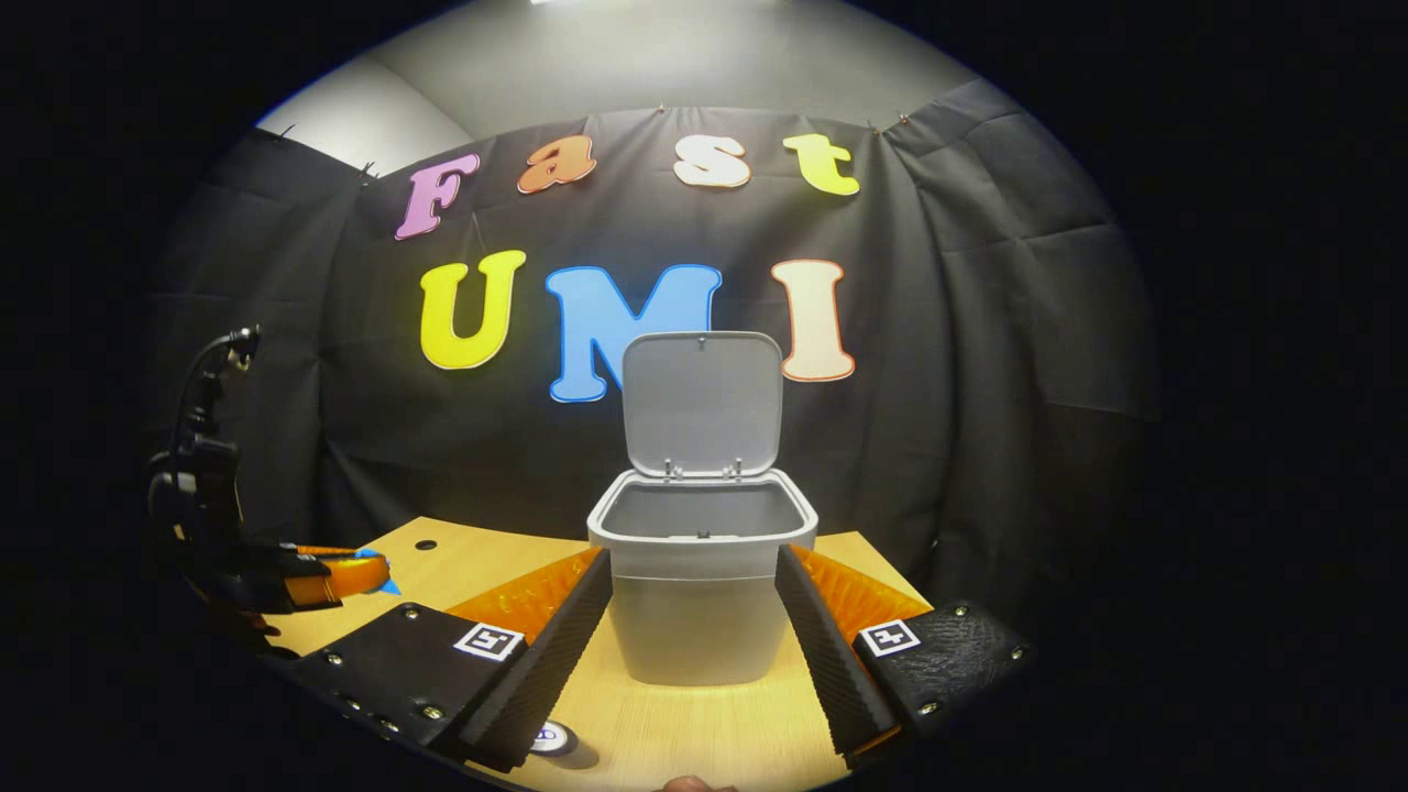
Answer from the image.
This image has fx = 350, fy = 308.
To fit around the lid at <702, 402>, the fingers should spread eight inches.
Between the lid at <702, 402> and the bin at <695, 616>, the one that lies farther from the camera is the lid.
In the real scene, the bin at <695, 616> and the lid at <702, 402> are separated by eleven inches, point to point.
